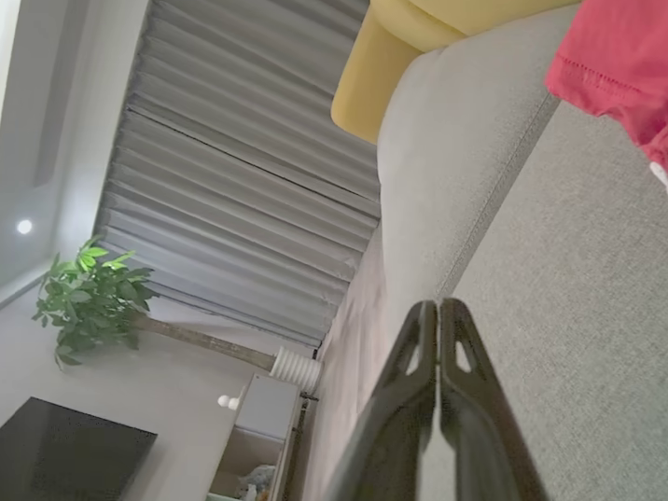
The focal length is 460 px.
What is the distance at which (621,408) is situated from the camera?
157mm

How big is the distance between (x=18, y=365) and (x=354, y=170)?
252.0cm

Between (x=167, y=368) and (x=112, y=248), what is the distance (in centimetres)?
122.9

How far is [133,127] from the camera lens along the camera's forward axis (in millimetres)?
3835

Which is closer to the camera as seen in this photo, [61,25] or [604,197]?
[604,197]

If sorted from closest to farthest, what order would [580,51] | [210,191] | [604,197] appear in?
[580,51] < [604,197] < [210,191]

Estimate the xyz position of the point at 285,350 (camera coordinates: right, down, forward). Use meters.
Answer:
(-0.351, 0.755, 3.581)

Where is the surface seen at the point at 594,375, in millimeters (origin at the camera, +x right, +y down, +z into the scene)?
(111, 54, 177)

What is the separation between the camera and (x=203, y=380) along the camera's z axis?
3.506 m

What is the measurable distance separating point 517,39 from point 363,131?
2.267 metres

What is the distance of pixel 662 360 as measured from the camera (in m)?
0.147

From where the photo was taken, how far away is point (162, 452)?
2.859m

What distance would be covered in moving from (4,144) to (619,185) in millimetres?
3743

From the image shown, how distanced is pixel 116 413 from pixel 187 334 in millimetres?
716

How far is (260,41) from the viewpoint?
3.537m

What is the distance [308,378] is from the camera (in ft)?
11.532

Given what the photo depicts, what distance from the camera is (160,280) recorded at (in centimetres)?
421.5

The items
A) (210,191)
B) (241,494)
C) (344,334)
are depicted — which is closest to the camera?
(241,494)

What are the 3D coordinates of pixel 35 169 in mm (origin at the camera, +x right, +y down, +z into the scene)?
(-2011, -548, 3640)

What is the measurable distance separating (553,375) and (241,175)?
12.479ft

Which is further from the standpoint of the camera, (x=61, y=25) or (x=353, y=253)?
(x=353, y=253)

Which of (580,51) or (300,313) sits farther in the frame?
(300,313)

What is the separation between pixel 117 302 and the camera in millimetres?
3449
